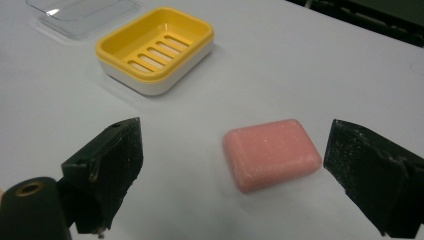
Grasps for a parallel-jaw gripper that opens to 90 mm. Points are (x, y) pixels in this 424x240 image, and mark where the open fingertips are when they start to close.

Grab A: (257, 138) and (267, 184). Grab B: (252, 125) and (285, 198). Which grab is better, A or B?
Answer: B

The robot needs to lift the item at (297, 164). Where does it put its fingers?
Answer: [[238, 123], [282, 207]]

